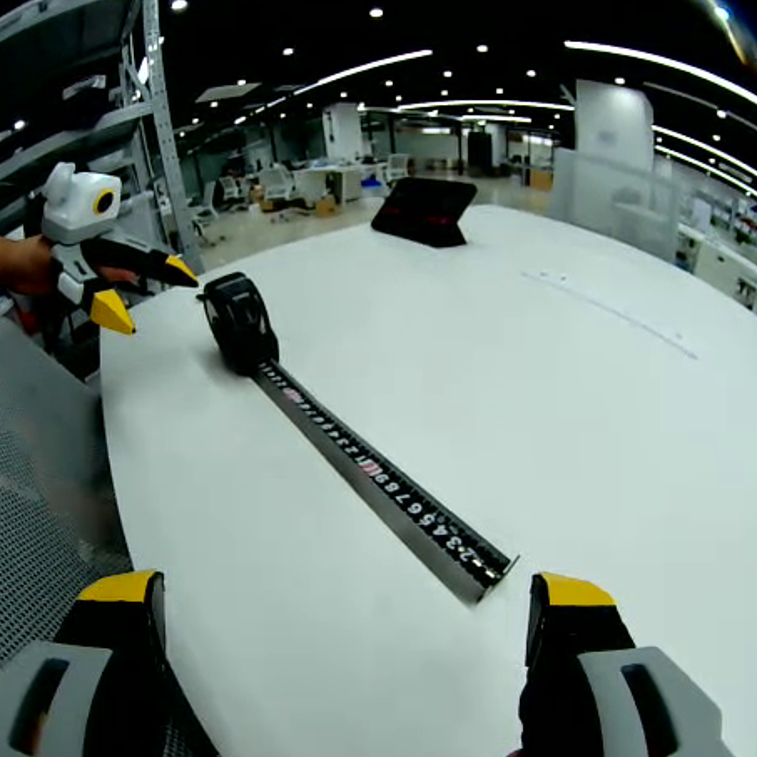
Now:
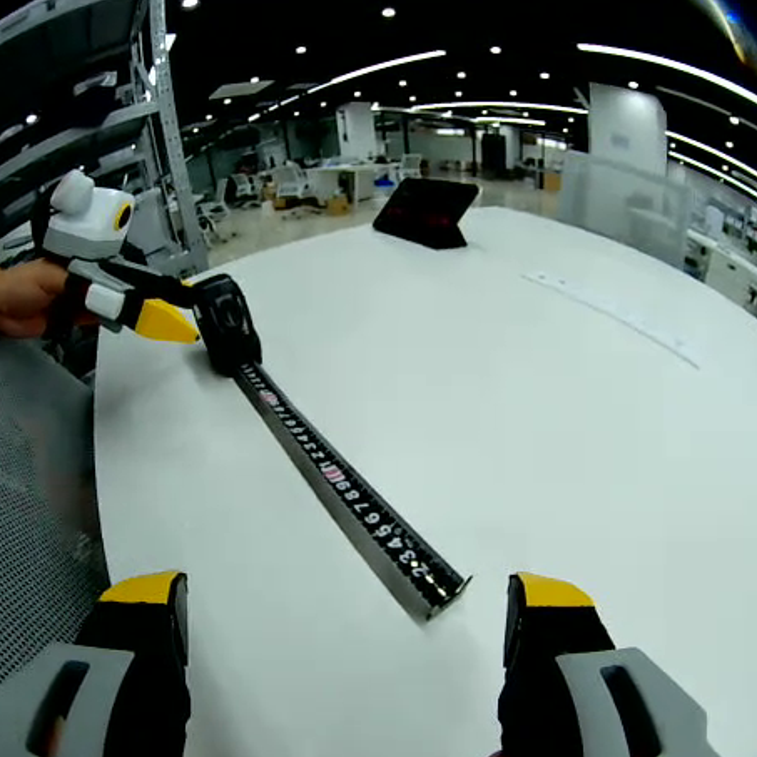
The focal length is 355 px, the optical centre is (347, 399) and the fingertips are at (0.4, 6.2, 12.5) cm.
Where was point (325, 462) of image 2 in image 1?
[360, 456]
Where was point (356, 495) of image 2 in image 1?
[396, 487]
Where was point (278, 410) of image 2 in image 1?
[304, 407]
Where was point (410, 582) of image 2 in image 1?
[459, 566]
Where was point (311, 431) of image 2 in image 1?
[341, 427]
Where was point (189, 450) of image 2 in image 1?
[209, 446]
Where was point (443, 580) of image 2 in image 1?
[491, 563]
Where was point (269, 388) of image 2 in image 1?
[292, 386]
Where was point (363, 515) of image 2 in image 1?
[406, 506]
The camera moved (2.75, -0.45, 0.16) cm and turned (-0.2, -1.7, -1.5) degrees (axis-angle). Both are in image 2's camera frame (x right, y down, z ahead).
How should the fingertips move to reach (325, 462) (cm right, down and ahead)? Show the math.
Match in image 1: (360, 456)
Lens distortion: small
Without the rotation = (360, 456) rotated by (0.2, 1.7, 1.5) degrees = (369, 455)
Shift in x = 369 - 325 = 44 px
Pixels from centre = 369 - 347 = 22 px
Depth = (focal length × move right - pixels from centre × move ahead) / shift = (355 × 2.75 - 22 × 0.16) / 44 = (976.25 - 3.52) / 44 = 972.73 / 44 = 22.1 cm
Right of the camera = (x - centre x) × depth / focal length = (325 - 347) × 22.1 / 355 = -1.4 cm
Down from the camera = (y - centre y) × depth / focal length = (462 - 399) × 22.1 / 355 = 3.9 cm
Offset = (right, down, depth) - fingertips = (-1.4, 3.9, 22.1) - (0.4, 6.2, 12.5) = (-1.8, -2.3, 9.6) cm
Between the fingers? no
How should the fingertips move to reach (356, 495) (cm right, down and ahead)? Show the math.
Match in image 1: (396, 487)
Lens distortion: small
Without the rotation = (396, 487) rotated by (0.2, 1.7, 1.5) degrees = (404, 487)
Shift in x = 404 - 356 = 48 px
Pixels from centre = 404 - 347 = 57 px
Depth = (focal length × move right - pixels from centre × move ahead) / shift = (355 × 2.75 - 57 × 0.16) / 48 = (976.25 - 9.12) / 48 = 967.13 / 48 = 20.1 cm
Right of the camera ≈ 0.5 cm
Down from the camera ≈ 5.6 cm
Offset = (right, down, depth) - fingertips = (0.5, 5.6, 20.1) - (0.4, 6.2, 12.5) = (0.1, -0.6, 7.6) cm
Between the fingers? no
